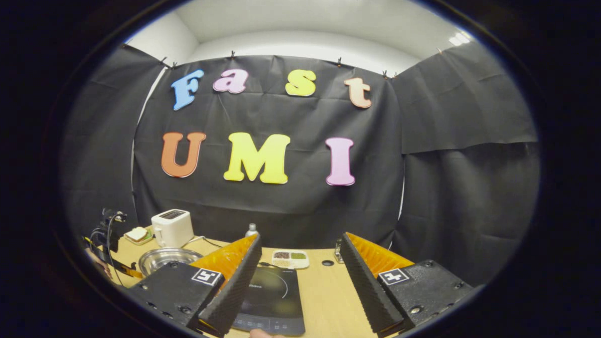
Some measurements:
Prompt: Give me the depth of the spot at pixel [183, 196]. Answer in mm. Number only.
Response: 779

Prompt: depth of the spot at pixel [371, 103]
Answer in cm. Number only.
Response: 98.3

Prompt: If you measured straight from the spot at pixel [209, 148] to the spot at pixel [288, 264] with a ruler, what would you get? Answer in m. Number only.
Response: 0.823

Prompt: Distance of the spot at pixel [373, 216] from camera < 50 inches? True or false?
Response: True.

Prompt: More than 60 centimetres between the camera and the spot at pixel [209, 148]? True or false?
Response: True.

